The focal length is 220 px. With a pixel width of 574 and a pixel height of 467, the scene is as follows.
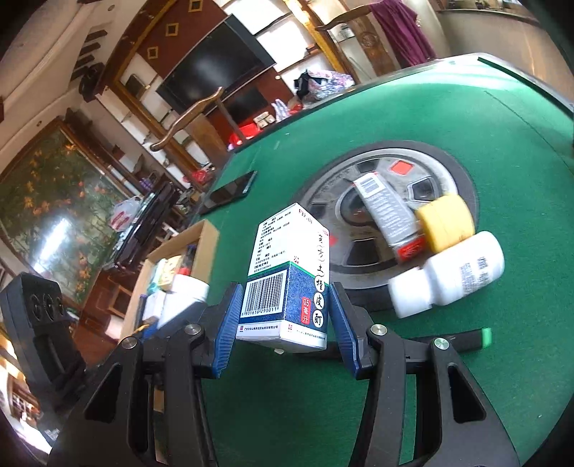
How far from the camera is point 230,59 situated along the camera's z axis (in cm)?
152.7

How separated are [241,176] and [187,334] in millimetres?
444

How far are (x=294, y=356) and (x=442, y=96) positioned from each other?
0.445m

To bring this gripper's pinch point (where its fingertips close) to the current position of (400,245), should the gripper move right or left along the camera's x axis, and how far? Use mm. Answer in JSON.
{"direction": "right", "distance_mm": 80}

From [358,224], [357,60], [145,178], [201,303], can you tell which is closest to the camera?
[201,303]

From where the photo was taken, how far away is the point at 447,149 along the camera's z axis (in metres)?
0.195

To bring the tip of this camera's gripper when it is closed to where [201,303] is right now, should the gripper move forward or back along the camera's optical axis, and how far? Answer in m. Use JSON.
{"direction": "forward", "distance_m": 0.034}

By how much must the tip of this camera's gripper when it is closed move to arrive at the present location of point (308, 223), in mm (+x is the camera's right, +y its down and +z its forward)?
(14, -43, 6)

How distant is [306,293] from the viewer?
10.9 cm

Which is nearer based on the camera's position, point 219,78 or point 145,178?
point 219,78

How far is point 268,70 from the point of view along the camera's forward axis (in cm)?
168.4

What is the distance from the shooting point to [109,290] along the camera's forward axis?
6.670ft

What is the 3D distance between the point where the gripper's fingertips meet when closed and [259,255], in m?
0.028

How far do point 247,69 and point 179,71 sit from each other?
2.461 ft

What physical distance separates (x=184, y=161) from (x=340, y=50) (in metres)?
2.299

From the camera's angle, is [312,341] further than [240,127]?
No

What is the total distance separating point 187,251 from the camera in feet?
1.215

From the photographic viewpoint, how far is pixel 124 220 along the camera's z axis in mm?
1528

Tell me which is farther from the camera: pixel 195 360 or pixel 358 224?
pixel 358 224

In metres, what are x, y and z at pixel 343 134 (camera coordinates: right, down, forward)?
(0.105, -0.176, 0.353)

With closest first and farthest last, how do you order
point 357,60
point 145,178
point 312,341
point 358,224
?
1. point 312,341
2. point 358,224
3. point 357,60
4. point 145,178

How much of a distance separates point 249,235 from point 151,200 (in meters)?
1.651

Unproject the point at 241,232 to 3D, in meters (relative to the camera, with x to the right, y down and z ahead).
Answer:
(-0.066, -0.003, 0.343)

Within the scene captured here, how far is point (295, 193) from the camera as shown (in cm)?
32.1

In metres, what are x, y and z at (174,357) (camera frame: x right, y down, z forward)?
(-0.038, 0.042, 0.060)

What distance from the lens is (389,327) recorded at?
0.138m

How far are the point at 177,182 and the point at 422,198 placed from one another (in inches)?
121.13
